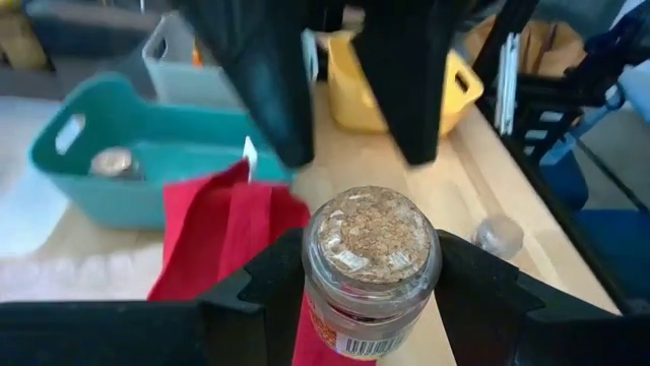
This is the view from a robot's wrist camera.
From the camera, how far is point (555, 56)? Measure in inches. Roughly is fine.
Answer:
39 inches
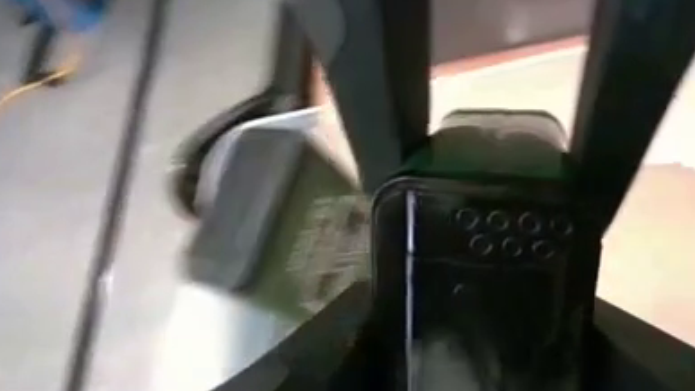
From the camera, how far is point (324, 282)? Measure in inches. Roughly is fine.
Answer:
8 inches
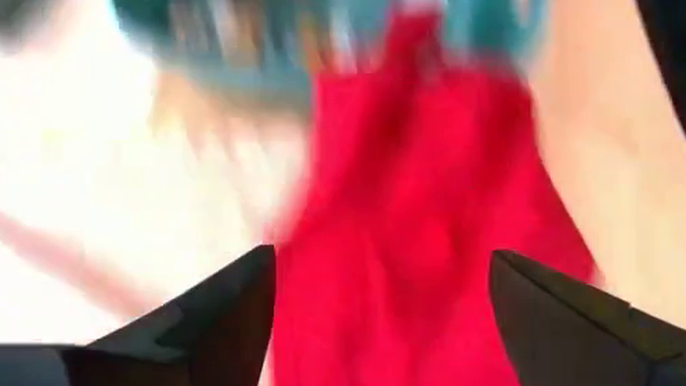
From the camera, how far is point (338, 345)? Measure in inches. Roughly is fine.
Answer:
10 inches
